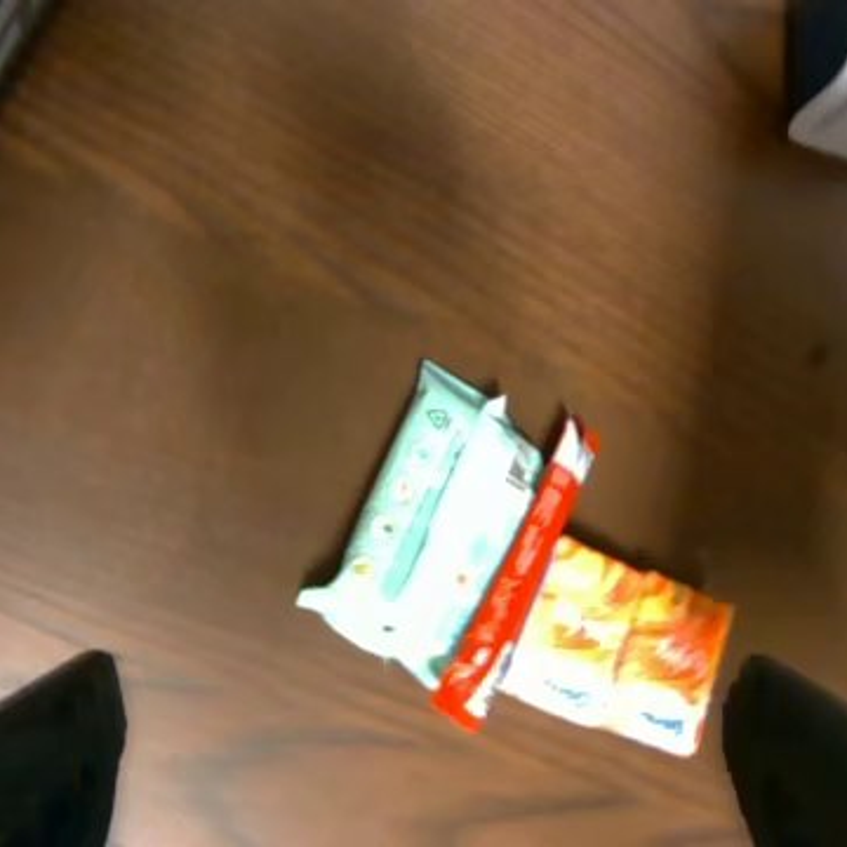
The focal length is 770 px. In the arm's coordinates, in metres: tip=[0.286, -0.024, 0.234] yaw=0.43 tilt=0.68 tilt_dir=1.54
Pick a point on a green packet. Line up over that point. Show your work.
Green packet: at (450, 495)
Going straight down, the gripper lands at: (216, 579)
Error right in the picture ≈ 0.096 m
Error up in the picture ≈ 0.037 m
Picture right, in the arm's axes = (cos(yaw), sin(yaw)) = (cos(0.43), sin(0.43)) = (0.909, 0.417)
Picture up, in the arm's axes = (-sin(yaw), cos(yaw)) = (-0.417, 0.909)
Move = error right · picture right + error up · picture up = 0.096 · (0.909, 0.417) + 0.037 · (-0.417, 0.909) = (0.072, 0.074) m
Goal = tip + move = (0.286, -0.024) + (0.072, 0.074) = (0.358, 0.050) m
Length of the move = √(0.072² + 0.074²) = 0.103 m
Lined up to begin with (within 0.02 m)? 0.103 ≥ 0.02, so no
